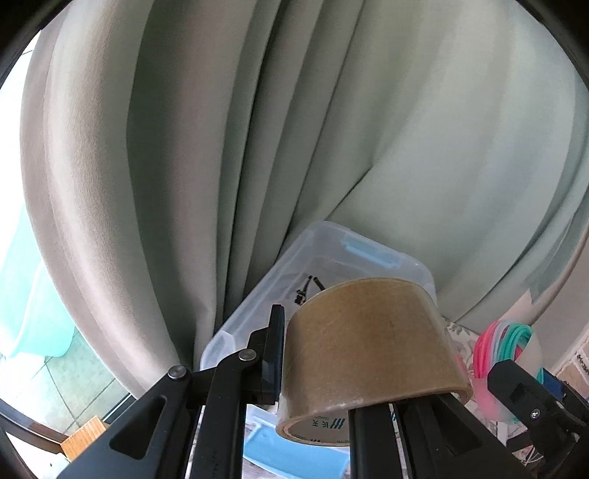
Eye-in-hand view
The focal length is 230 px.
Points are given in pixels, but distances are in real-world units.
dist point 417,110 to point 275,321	13.0 inches
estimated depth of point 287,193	15.8 inches
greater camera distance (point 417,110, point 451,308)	Point 451,308
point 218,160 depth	6.8 inches
